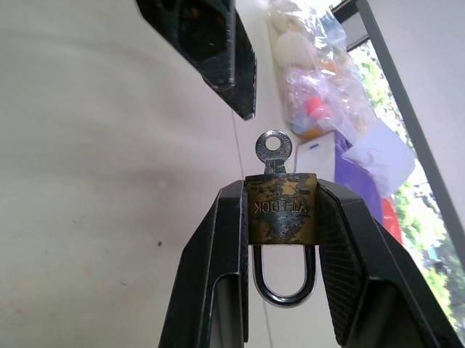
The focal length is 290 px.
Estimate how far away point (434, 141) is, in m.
0.609
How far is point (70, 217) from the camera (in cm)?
17.8
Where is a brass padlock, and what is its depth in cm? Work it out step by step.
Location: (281, 199)
Edge pixels: (280, 173), (282, 243)
Apparent size = √((282 - 280)² + (243 - 173)²) = 70 px
True size ≈ 2.2 cm
Depth = focal length · true size / apparent size = 290 · 2.2 / 70 = 9.1 cm
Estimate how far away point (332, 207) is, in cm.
7.6
